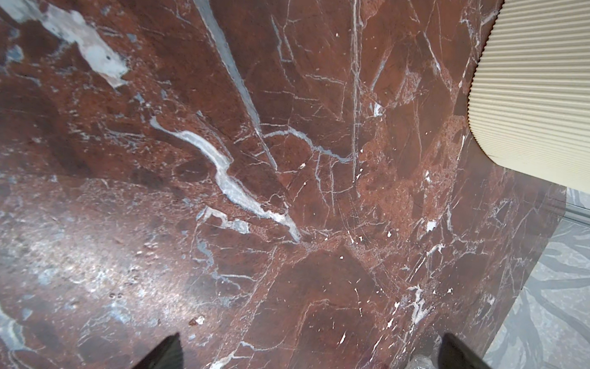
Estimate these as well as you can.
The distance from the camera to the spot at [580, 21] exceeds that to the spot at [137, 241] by 0.067 meters.
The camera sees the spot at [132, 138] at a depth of 0.142 meters.
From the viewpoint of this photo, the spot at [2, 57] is 0.113 meters away.
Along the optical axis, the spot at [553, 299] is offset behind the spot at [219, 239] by 0.496 meters.
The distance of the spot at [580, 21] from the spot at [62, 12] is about 0.350 meters.
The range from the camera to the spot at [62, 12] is 0.118 meters.
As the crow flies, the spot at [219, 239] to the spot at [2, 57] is 0.120 meters.
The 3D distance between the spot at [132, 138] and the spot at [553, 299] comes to 0.959 meters.
